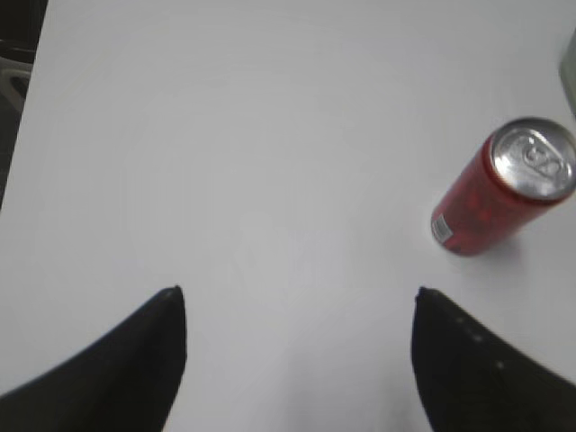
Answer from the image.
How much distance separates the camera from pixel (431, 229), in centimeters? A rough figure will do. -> 37
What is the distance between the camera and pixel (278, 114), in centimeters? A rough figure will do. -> 42
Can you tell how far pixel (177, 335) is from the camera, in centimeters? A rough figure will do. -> 11
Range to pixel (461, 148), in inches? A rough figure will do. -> 16
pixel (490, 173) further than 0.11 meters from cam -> Yep
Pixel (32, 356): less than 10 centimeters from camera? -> Nope
